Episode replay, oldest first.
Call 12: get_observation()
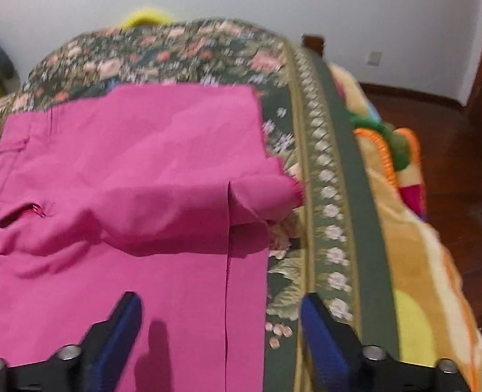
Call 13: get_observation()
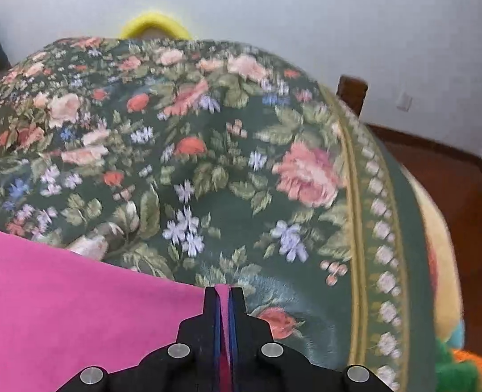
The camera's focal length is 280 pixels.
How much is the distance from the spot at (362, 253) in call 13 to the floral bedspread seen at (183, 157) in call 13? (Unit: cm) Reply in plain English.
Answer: Straight-line distance, the spot at (362, 253) in call 13 to the floral bedspread seen at (183, 157) in call 13: 13.1 cm.
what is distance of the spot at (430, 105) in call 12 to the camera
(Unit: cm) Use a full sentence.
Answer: The camera sees the spot at (430, 105) in call 12 at a depth of 154.0 cm.
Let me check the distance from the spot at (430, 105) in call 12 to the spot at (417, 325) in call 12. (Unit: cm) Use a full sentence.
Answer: The actual distance between the spot at (430, 105) in call 12 and the spot at (417, 325) in call 12 is close to 200.3 cm.
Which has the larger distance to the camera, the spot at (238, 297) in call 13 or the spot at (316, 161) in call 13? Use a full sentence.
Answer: Of the two, the spot at (238, 297) in call 13 and the spot at (316, 161) in call 13, the farther is the spot at (316, 161) in call 13.
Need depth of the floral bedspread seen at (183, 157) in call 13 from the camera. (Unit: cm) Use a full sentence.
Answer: Seen from the camera, the floral bedspread seen at (183, 157) in call 13 lies at a depth of 18.1 cm.
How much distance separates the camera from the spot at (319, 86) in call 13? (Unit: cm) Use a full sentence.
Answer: The distance from the camera to the spot at (319, 86) in call 13 is 31.6 cm.
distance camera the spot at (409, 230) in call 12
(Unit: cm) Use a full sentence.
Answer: From where the picture was taken, the spot at (409, 230) in call 12 is about 19.3 cm away.
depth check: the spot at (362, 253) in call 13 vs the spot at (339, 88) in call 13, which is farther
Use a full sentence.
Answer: Of the spot at (362, 253) in call 13 and the spot at (339, 88) in call 13, the more remote from the camera is the spot at (339, 88) in call 13.
